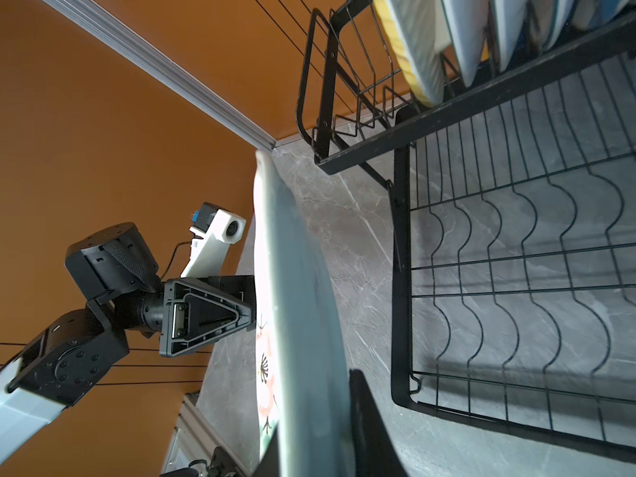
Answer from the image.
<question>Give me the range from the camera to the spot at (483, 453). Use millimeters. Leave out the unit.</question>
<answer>291</answer>
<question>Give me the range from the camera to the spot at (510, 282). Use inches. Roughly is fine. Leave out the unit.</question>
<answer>12</answer>
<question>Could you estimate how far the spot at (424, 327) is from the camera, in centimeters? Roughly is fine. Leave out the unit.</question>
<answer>37</answer>
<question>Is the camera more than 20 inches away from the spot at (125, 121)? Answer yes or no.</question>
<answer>yes</answer>
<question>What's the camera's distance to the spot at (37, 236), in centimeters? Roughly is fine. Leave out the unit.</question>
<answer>55</answer>
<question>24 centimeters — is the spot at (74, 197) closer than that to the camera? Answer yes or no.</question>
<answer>no</answer>
